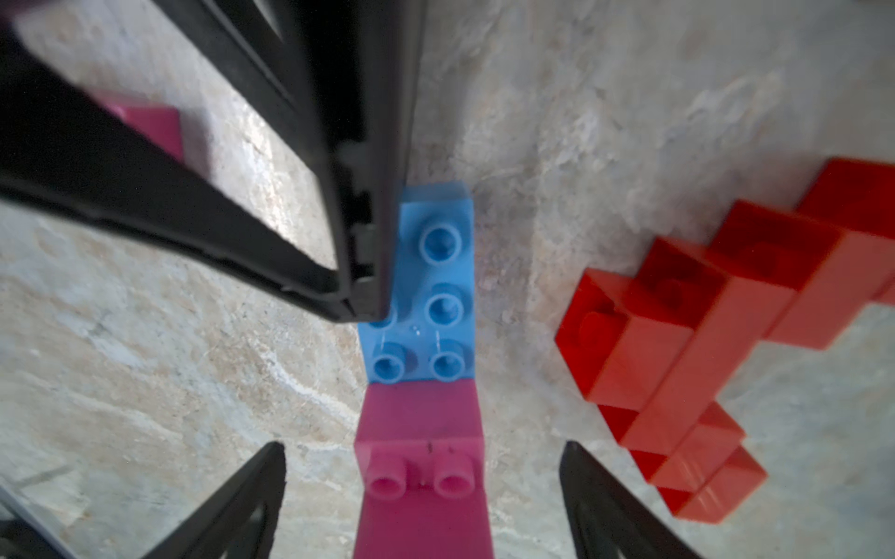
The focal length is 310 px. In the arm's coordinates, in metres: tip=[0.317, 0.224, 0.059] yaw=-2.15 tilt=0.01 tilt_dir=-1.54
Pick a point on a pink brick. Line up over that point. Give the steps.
Pink brick: pixel (421, 441)
Going straight down, the gripper lands at: (431, 458)
Error right in the picture ~ -0.003 m
Error up in the picture ~ 0.021 m
Picture right, in the arm's axes = (cos(yaw), sin(yaw)) = (cos(-2.15), sin(-2.15)) = (-0.547, -0.837)
Picture up, in the arm's axes = (-sin(yaw), cos(yaw)) = (0.837, -0.547)
Move = error right * picture right + error up * picture up = -0.003 * (-0.547, -0.837) + 0.021 * (0.837, -0.547) = (0.019, -0.009) m
Target = tip + move = (0.317, 0.224) + (0.019, -0.009) = (0.336, 0.215) m
Length of the move = sqrt(0.019**2 + (-0.009)**2) = 0.021 m
Lined up before moving (within 0.02 m)? 0.021 >= 0.02, so no
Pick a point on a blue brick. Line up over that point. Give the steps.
Blue brick: pixel (421, 344)
Going straight down, the gripper lands at: (431, 458)
Error right in the picture ~ -0.004 m
Error up in the picture ~ 0.035 m
Picture right, in the arm's axes = (cos(yaw), sin(yaw)) = (cos(-2.15), sin(-2.15)) = (-0.547, -0.837)
Picture up, in the arm's axes = (-sin(yaw), cos(yaw)) = (0.837, -0.547)
Move = error right * picture right + error up * picture up = -0.004 * (-0.547, -0.837) + 0.035 * (0.837, -0.547) = (0.031, -0.016) m
Target = tip + move = (0.317, 0.224) + (0.031, -0.016) = (0.348, 0.208) m
Length of the move = sqrt(0.031**2 + (-0.016)**2) = 0.035 m
Lined up before moving (within 0.02 m)? 0.035 >= 0.02, so no
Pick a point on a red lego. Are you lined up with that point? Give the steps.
Red lego: pixel (623, 338)
Going straight down, the gripper lands at: (431, 458)
Error right in the picture ~ 0.056 m
Error up in the picture ~ 0.033 m
Picture right, in the arm's axes = (cos(yaw), sin(yaw)) = (cos(-2.15), sin(-2.15)) = (-0.547, -0.837)
Picture up, in the arm's axes = (-sin(yaw), cos(yaw)) = (0.837, -0.547)
Move = error right * picture right + error up * picture up = 0.056 * (-0.547, -0.837) + 0.033 * (0.837, -0.547) = (-0.003, -0.065) m
Target = tip + move = (0.317, 0.224) + (-0.003, -0.065) = (0.314, 0.159) m
Length of the move = sqrt((-0.003)**2 + (-0.065)**2) = 0.065 m
Lined up (within 0.02 m)? 0.065 >= 0.02, so no
